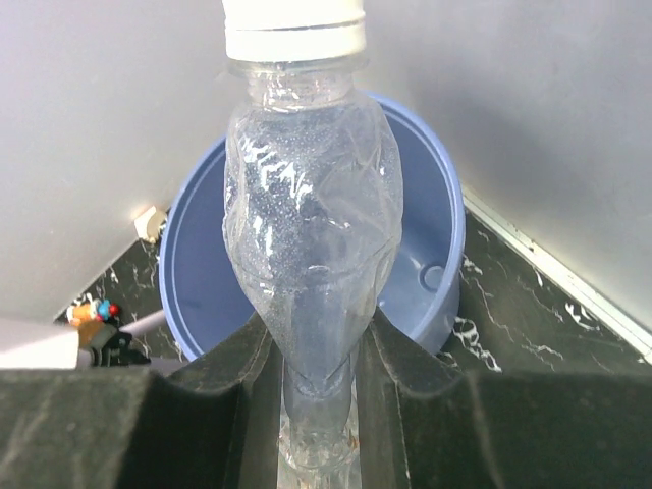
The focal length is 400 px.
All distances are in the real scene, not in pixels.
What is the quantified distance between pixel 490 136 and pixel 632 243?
0.494ft

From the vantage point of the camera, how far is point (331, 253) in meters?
0.09

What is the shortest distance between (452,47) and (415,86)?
115 millimetres

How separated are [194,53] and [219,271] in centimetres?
39.0

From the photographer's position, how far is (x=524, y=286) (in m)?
0.48

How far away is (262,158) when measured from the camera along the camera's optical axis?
0.295ft

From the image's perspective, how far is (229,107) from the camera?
0.69m

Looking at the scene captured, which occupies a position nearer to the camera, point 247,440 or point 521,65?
point 247,440

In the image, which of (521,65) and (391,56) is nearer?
(521,65)

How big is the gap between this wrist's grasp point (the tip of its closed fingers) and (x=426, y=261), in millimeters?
392

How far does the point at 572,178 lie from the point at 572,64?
4.65 inches

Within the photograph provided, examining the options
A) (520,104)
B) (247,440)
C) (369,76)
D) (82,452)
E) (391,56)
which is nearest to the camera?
(82,452)

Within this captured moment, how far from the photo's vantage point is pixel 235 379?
0.07 metres

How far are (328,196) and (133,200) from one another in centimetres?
69.8

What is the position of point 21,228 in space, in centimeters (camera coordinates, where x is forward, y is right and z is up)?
(61.5, -47.5, 3.1)

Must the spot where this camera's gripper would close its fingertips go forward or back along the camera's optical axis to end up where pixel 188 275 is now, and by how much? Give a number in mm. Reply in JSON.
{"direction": "forward", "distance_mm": 198}

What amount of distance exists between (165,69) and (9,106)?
8.00 inches

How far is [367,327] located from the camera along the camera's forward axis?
0.11 m

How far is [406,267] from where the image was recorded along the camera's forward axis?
0.53 meters

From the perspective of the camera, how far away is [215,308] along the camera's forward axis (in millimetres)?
358

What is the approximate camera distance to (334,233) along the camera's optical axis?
0.300 feet

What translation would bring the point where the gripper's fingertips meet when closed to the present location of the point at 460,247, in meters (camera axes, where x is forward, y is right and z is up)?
(0.098, 0.085, 0.021)

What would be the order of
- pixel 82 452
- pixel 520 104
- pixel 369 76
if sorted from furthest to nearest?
pixel 369 76
pixel 520 104
pixel 82 452

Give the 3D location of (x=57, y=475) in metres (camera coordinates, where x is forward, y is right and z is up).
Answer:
(0.029, -0.020, -0.017)

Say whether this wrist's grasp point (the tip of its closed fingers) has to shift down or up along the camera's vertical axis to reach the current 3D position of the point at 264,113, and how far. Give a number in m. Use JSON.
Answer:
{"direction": "up", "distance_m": 0.051}

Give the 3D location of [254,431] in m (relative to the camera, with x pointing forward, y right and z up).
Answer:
(0.068, -0.012, -0.031)

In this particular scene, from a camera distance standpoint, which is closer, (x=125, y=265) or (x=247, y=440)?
(x=247, y=440)
